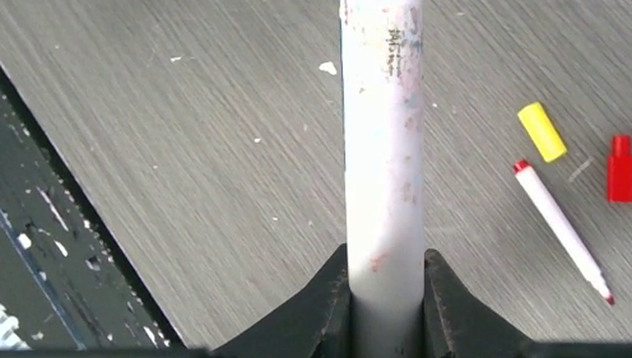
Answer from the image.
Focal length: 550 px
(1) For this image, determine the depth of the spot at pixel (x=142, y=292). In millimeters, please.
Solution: 391 millimeters
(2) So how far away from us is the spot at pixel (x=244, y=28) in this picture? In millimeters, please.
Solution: 349 millimeters
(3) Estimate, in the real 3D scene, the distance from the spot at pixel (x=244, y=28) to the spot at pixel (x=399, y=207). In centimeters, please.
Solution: 27.6 centimeters
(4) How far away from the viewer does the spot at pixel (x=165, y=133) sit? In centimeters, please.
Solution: 37.7 centimeters
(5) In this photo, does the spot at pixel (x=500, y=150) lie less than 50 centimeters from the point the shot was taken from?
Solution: Yep
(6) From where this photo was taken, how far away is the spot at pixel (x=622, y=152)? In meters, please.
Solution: 0.253 meters
